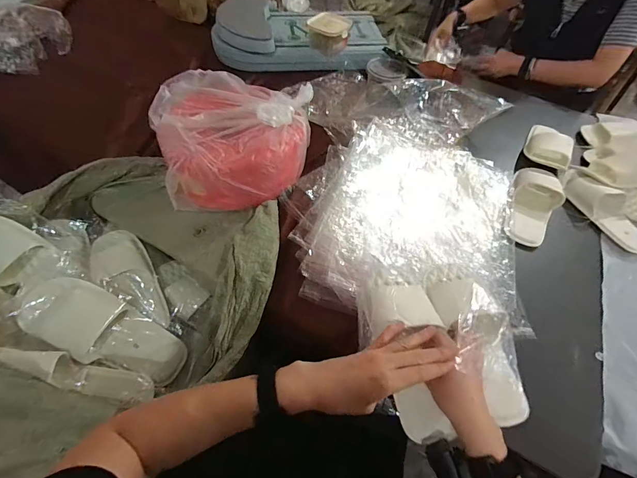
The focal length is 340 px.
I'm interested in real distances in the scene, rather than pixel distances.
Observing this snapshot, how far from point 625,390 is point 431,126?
23.35 inches

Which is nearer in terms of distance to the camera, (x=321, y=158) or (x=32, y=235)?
(x=32, y=235)

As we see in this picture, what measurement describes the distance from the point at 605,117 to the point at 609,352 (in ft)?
2.323

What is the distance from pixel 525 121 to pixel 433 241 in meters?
0.768

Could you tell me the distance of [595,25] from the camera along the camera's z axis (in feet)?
3.163

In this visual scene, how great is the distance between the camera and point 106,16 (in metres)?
1.119

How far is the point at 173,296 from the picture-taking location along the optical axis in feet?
2.095

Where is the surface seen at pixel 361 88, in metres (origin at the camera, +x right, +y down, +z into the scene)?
(0.118, -0.420, 0.954)

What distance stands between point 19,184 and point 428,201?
1.070 meters

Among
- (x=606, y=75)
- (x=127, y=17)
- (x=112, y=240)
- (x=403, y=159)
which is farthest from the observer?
(x=127, y=17)

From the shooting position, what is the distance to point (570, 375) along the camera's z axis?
56.9 centimetres

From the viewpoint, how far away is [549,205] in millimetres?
751

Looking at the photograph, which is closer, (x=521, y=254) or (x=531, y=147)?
(x=521, y=254)

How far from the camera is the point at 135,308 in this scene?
0.595 m

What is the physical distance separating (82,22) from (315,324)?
1183 millimetres

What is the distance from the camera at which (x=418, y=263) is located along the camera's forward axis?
615 mm

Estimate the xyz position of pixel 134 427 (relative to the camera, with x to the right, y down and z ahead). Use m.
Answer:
(-0.192, 0.197, 0.346)

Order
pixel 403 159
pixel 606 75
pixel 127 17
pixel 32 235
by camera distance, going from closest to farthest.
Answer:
pixel 32 235 < pixel 403 159 < pixel 606 75 < pixel 127 17

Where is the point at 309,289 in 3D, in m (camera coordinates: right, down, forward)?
(-0.017, 0.090, 0.602)

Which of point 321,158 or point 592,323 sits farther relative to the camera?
point 321,158

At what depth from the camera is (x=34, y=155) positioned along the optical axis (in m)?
0.914

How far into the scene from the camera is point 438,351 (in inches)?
15.98

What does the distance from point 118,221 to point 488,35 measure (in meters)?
1.453
